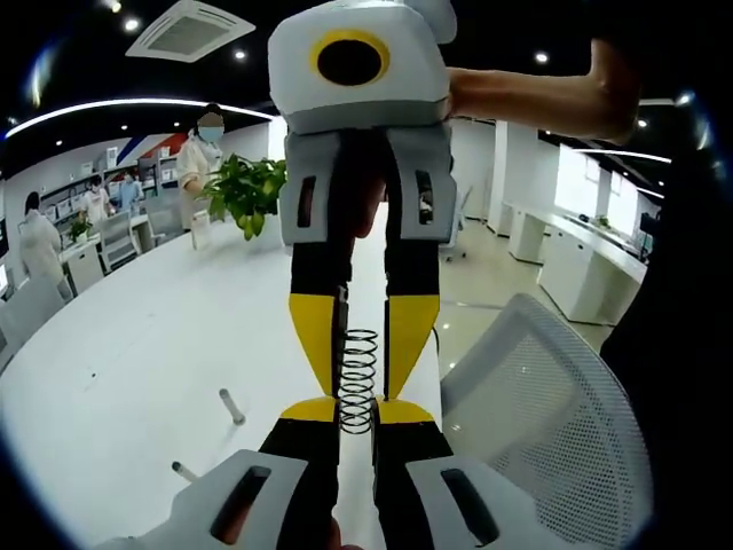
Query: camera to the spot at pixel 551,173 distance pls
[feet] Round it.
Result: That's 12 feet.
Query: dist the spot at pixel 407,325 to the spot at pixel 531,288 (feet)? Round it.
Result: Approximately 10 feet.
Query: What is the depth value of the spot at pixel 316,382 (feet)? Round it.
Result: Depth: 1 foot.
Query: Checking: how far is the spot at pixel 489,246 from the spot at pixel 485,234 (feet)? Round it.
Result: approx 3 feet
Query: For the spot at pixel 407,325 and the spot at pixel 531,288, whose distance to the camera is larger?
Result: I'd go with the spot at pixel 531,288.
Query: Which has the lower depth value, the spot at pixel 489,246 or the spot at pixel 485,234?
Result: The spot at pixel 489,246, it seems.
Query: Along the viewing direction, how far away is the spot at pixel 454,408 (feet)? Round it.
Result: 1 foot or so.
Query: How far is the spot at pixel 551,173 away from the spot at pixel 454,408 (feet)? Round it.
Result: Looks like 20 feet.
